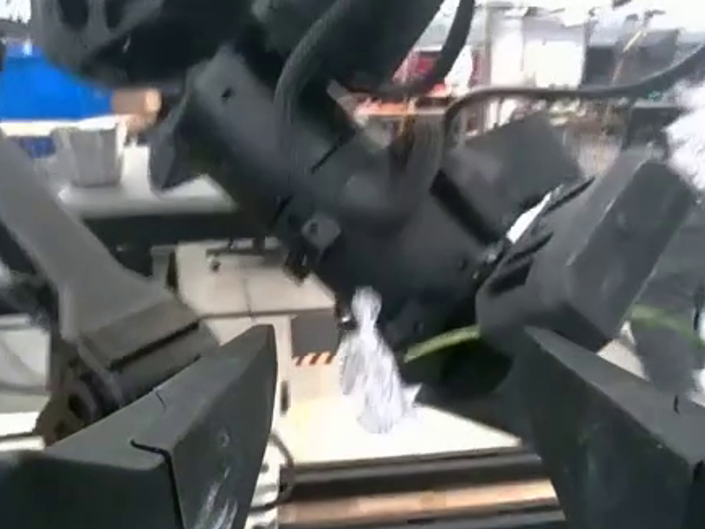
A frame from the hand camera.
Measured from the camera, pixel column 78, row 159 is 68.9 cm away.
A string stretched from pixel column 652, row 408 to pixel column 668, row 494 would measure 1.1 cm.
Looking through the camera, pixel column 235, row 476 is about 8.3 cm away.
